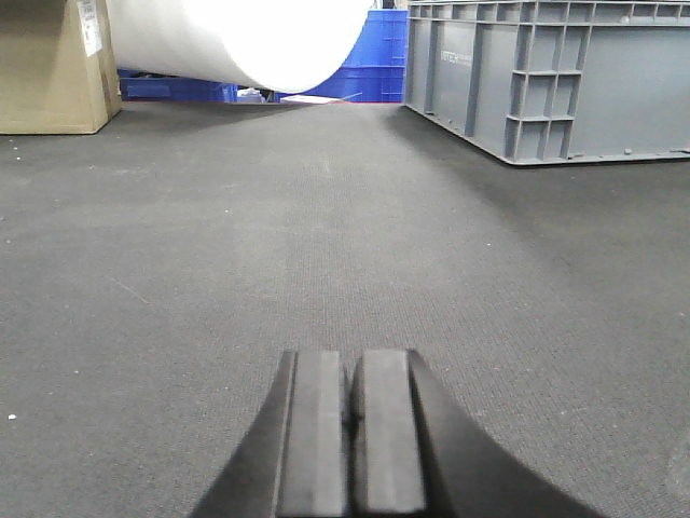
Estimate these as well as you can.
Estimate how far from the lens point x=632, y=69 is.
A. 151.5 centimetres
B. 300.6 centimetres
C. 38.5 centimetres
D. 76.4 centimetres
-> D
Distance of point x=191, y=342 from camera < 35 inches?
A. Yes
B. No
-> A
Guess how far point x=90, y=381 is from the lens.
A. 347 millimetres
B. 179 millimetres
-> A
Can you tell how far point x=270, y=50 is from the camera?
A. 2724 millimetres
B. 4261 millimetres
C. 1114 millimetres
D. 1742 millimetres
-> C
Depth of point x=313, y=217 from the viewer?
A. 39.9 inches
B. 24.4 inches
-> B
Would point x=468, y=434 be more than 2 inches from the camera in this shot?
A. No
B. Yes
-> B
